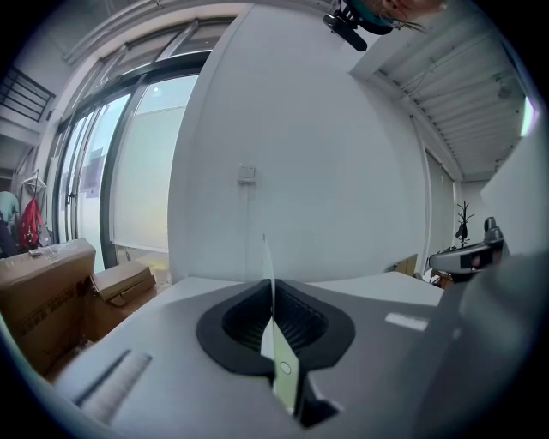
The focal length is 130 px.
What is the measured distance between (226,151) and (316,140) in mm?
497

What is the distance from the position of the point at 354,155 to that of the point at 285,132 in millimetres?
468

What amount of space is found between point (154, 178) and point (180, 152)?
0.550 m

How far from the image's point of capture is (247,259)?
0.602 meters

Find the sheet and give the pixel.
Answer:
(280, 361)

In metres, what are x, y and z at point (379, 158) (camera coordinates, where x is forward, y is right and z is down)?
(0.741, 0.798, -0.431)

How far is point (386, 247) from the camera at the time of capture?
0.756m

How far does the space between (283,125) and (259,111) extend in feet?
0.513

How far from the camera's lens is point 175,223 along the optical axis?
0.525m

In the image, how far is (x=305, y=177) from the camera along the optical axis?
2.111 ft

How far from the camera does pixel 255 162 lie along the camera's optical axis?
603mm

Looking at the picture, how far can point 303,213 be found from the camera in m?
0.642

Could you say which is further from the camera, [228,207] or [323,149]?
[323,149]

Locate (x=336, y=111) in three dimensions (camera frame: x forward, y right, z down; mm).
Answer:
(678, 444, -719)

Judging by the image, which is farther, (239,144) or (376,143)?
(376,143)

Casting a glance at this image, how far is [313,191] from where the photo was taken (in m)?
0.650

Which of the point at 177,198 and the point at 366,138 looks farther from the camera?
the point at 366,138

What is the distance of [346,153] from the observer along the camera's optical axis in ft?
2.251
